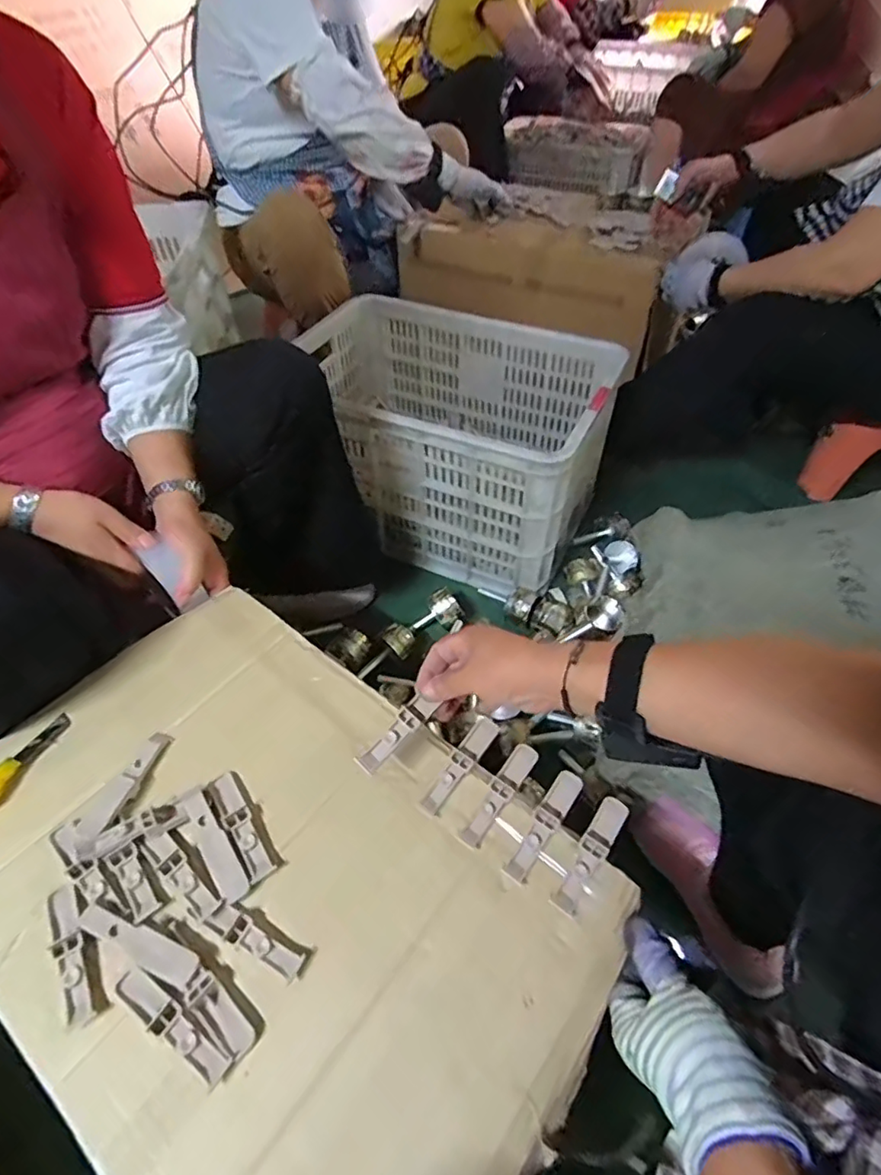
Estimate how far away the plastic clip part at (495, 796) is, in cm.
48.4
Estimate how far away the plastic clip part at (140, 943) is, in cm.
40.8
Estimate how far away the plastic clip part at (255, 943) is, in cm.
41.3
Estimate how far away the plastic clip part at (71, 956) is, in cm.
40.8
